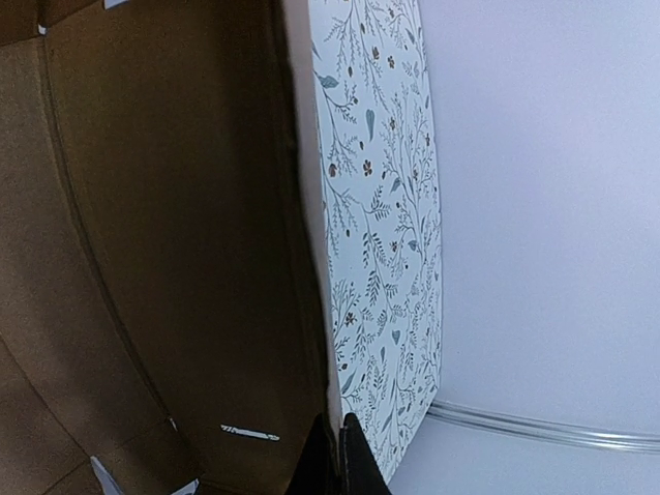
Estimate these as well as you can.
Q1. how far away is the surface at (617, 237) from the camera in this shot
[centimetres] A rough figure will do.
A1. 40 cm

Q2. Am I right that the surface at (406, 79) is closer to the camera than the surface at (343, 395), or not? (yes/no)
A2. no

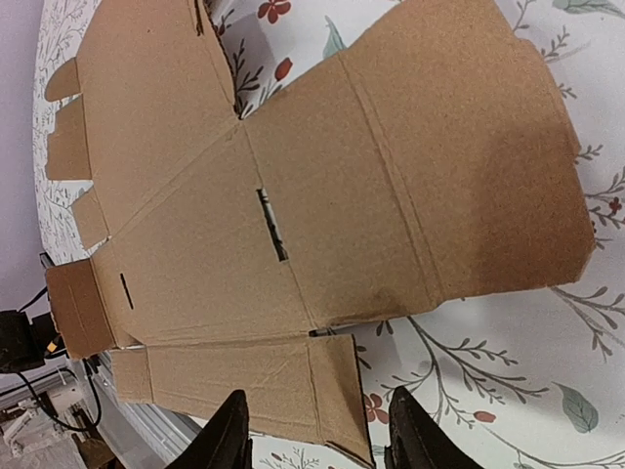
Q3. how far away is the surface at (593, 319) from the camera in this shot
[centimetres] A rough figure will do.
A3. 7 cm

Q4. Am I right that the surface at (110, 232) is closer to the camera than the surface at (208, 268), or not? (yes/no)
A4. no

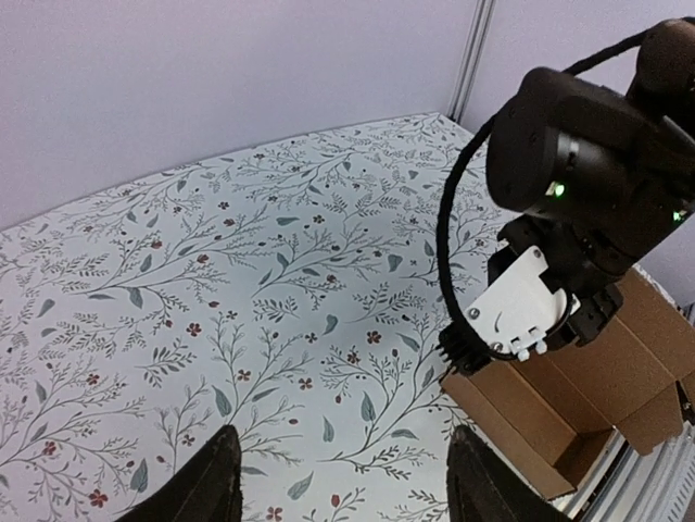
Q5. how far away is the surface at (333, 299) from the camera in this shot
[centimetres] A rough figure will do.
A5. 43 cm

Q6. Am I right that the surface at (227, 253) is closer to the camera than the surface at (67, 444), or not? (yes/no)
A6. no

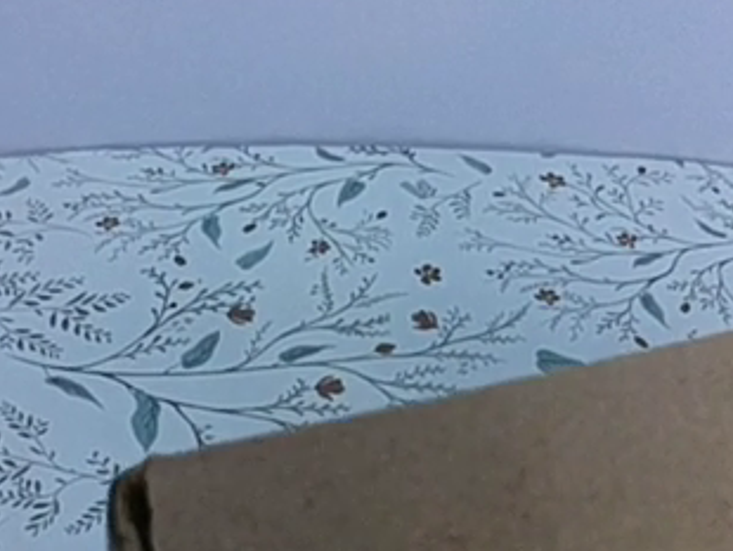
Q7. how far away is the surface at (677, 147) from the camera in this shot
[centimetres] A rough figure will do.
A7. 61 cm

